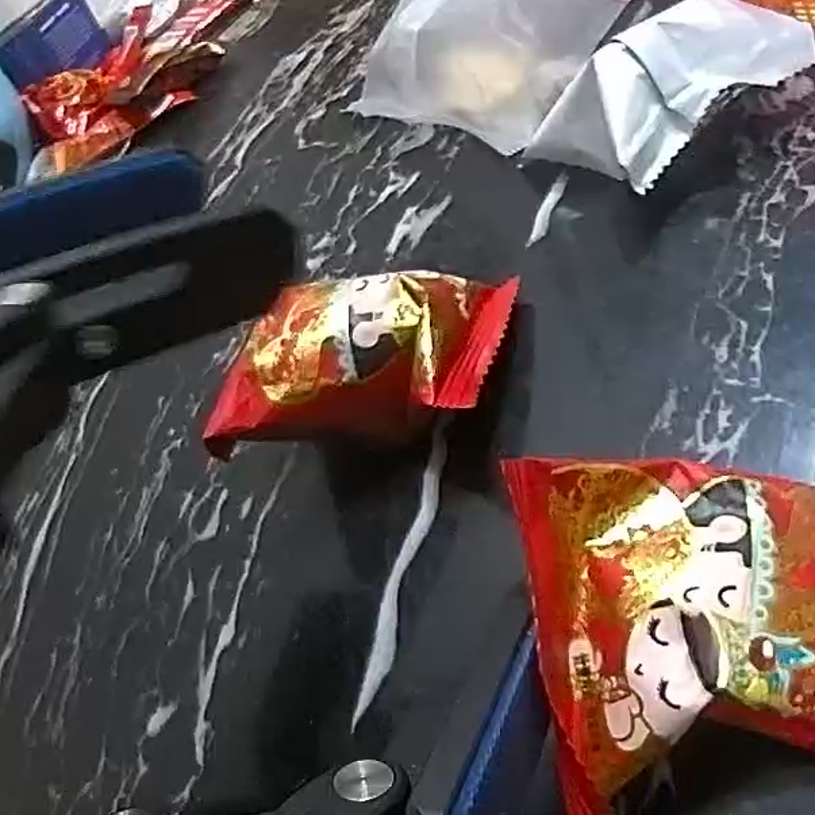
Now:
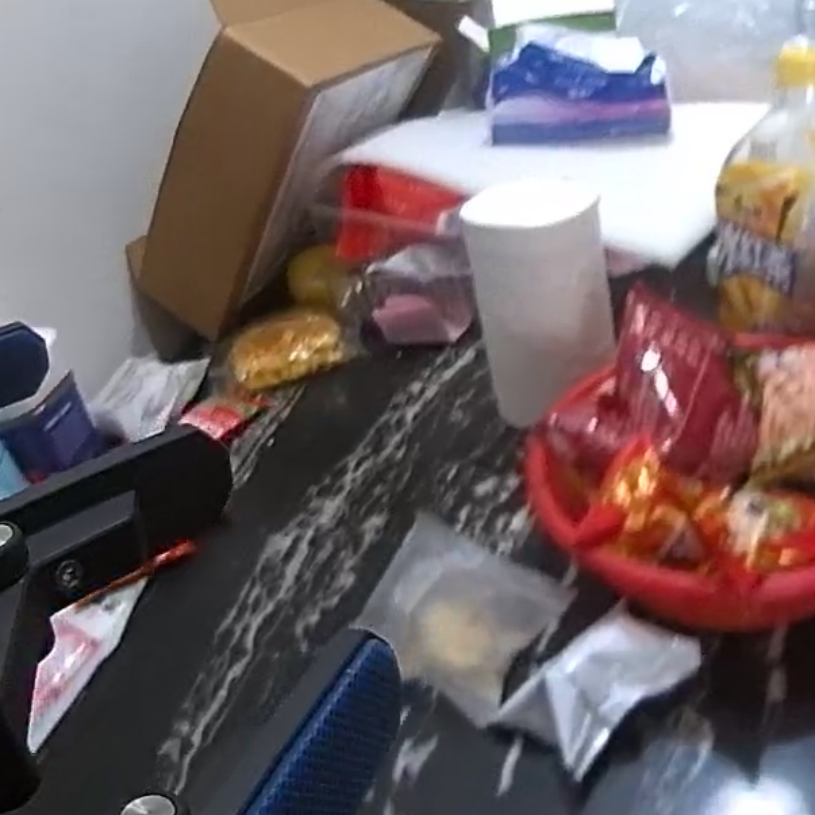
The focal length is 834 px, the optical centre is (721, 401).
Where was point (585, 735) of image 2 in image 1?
[651, 132]
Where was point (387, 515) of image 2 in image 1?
hidden
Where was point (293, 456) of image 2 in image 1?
out of view
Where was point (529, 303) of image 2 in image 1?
out of view
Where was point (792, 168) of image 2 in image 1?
out of view
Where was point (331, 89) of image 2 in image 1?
out of view
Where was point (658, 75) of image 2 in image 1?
out of view
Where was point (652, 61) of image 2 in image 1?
out of view
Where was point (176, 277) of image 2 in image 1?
out of view
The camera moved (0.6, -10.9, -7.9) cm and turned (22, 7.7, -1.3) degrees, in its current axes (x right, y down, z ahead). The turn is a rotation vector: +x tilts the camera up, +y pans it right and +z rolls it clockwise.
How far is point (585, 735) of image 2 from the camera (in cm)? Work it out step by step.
In image 1: (651, 132)
Lens distortion: too large to triangulate
Depth by eye ≈ 28.1 cm
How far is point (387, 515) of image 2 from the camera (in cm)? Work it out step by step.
In image 1: hidden, so can't triangulate
Depth by eye ≈ 41.6 cm
